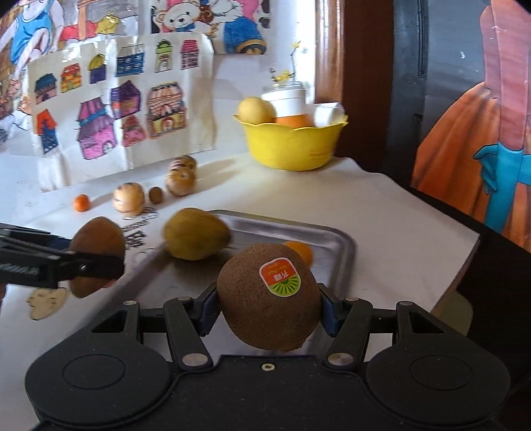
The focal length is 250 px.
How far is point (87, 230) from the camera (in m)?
0.158
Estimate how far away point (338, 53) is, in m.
0.400
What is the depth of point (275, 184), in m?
0.409
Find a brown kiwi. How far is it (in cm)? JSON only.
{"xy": [268, 297], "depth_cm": 10.4}
